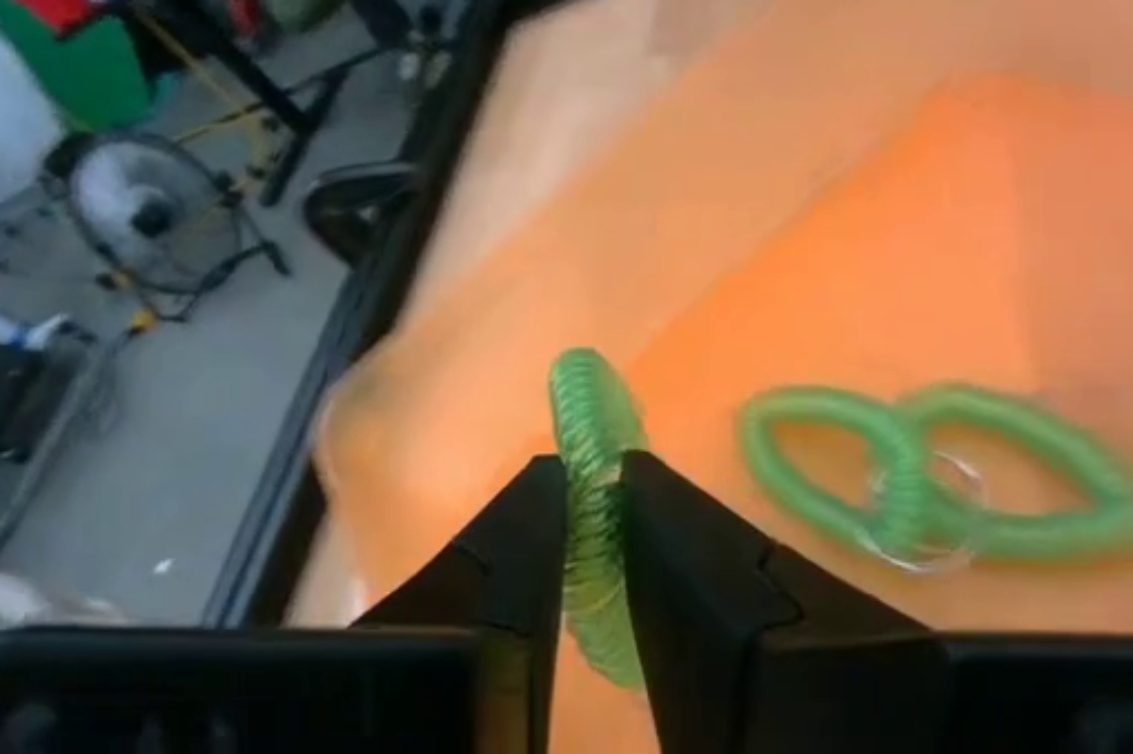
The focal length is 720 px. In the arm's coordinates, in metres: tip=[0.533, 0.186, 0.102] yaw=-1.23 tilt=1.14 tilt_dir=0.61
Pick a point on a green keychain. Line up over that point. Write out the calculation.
Green keychain: pixel (588, 488)
Spot straight below the gripper: (781, 671)
Error right in the picture ≈ 0.002 m
Error up in the picture ≈ -0.005 m (measured in the arm's xy plane; from this camera angle, the point appears above the landing spot)
Picture right, in the arm's axes = (cos(yaw), sin(yaw)) = (cos(-1.23), sin(-1.23)) = (0.334, -0.942)
Picture up, in the arm's axes = (-sin(yaw), cos(yaw)) = (0.942, 0.334)
Move = error right × picture right + error up × picture up = 0.002 × (0.334, -0.942) + (-0.005) × (0.942, 0.334) = (-0.004, -0.004) m
New position = tip + move = (0.533, 0.186) + (-0.004, -0.004) = (0.529, 0.182) m
Length of the move = √((-0.004)² + (-0.004)²) = 0.006 m
Lined up already (within 0.02 m)? 0.006 < 0.02, so yes
